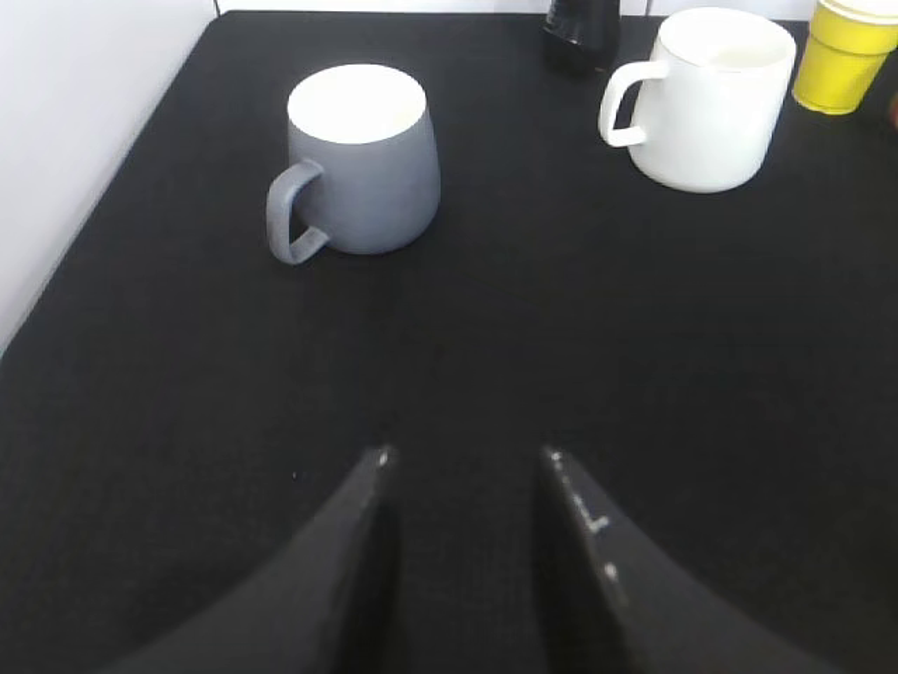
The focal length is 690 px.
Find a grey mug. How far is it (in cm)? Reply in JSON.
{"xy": [358, 160], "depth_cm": 36.9}
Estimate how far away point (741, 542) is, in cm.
28.9
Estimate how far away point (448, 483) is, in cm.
30.8
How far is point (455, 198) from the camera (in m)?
0.45
